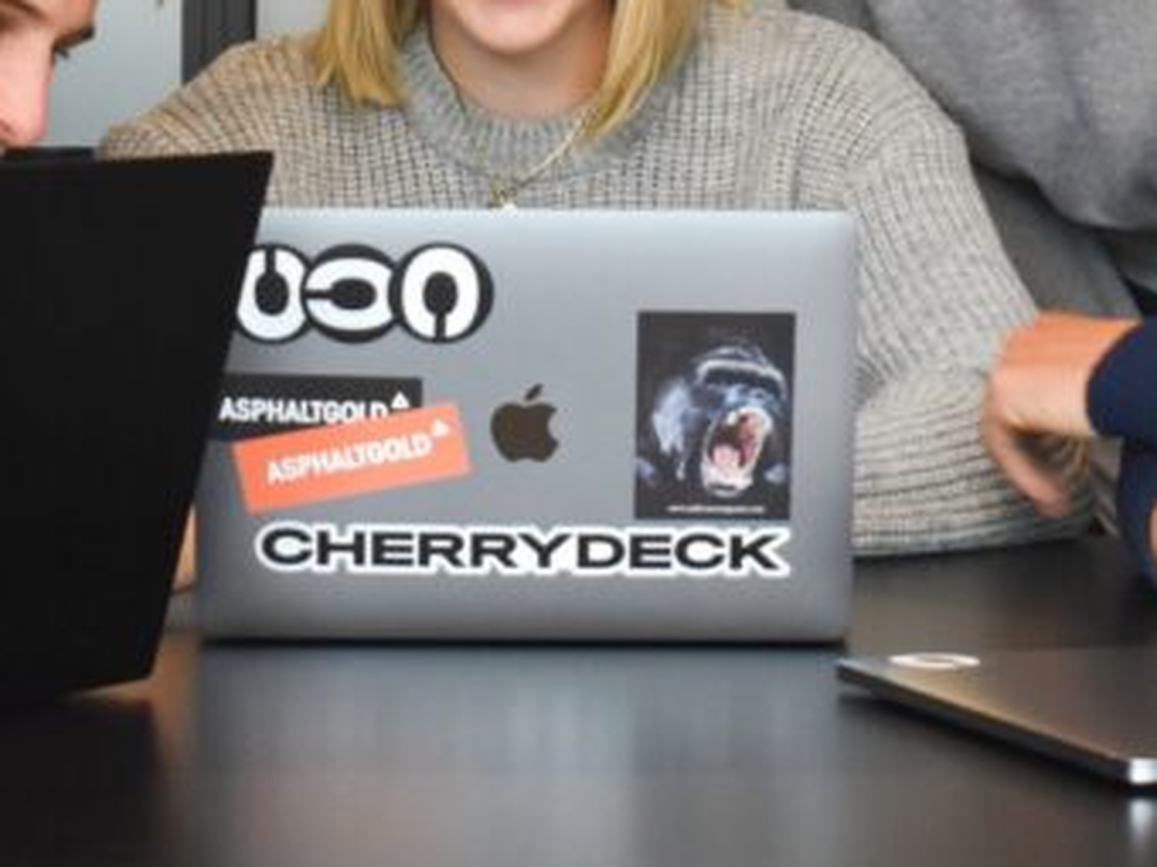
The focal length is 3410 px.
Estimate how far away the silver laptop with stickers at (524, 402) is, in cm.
161.9
